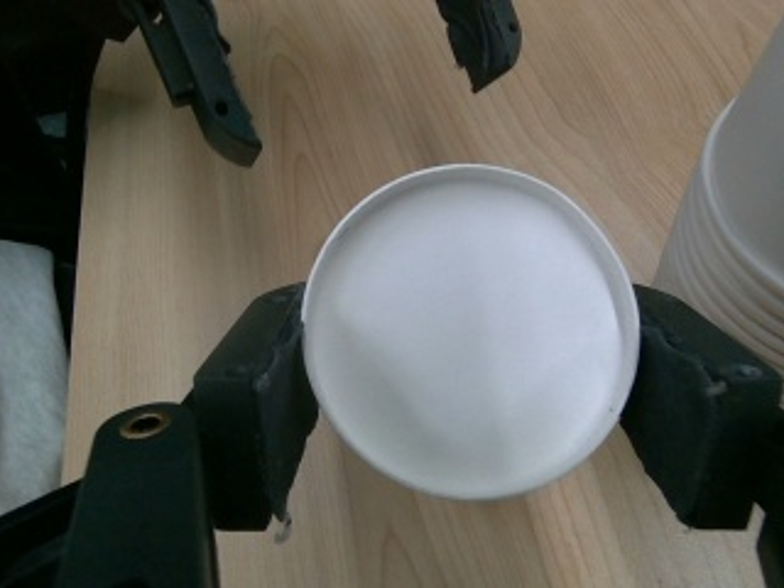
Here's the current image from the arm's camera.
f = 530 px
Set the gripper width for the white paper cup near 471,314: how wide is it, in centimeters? 5.2 cm
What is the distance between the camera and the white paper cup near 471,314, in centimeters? 8.5 cm
